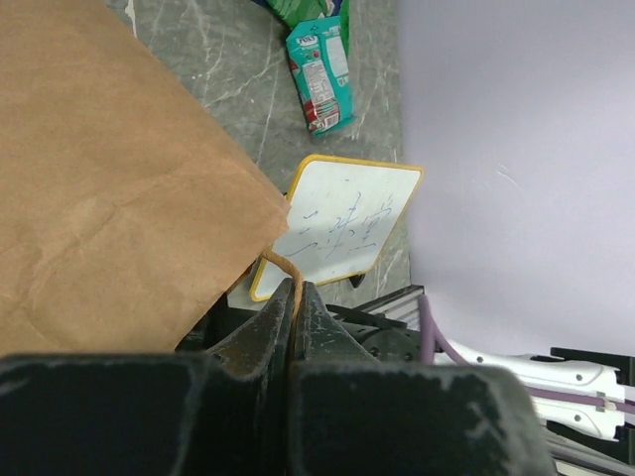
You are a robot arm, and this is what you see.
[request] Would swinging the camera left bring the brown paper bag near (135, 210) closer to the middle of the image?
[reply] yes
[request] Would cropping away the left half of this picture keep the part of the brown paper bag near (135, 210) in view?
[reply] no
